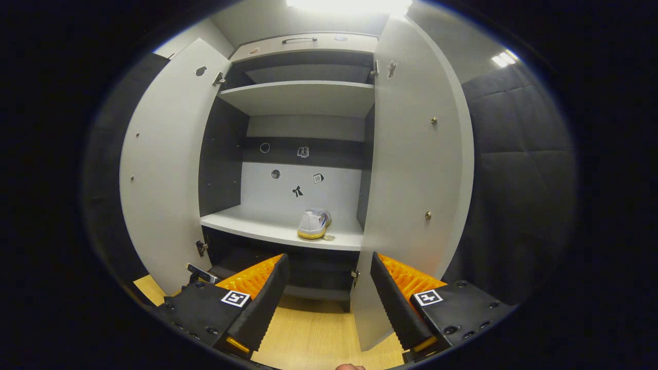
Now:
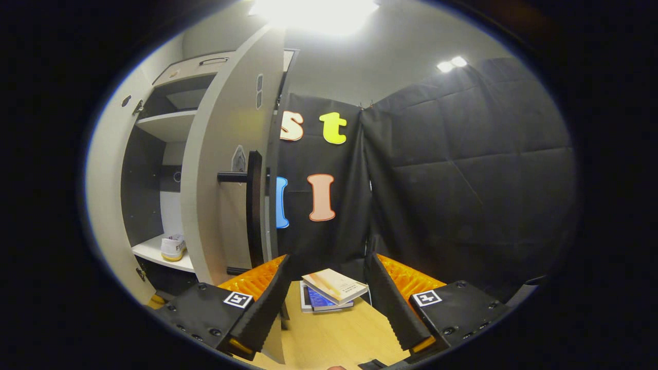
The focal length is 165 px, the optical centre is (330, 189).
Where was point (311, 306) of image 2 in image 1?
hidden
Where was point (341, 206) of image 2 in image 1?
hidden
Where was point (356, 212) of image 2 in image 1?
hidden
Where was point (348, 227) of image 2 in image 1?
hidden
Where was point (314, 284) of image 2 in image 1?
hidden
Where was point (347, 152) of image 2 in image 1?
hidden
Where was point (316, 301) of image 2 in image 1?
hidden
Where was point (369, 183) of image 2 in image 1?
hidden
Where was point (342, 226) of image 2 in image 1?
hidden
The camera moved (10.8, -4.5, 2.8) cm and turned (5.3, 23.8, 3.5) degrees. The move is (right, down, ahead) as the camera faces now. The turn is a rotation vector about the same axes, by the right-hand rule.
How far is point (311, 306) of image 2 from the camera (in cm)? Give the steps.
In image 1: hidden, so can't triangulate
Estimated depth ≈ 49.1 cm
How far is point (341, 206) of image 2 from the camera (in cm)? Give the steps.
In image 1: hidden, so can't triangulate
Estimated depth ≈ 103.6 cm
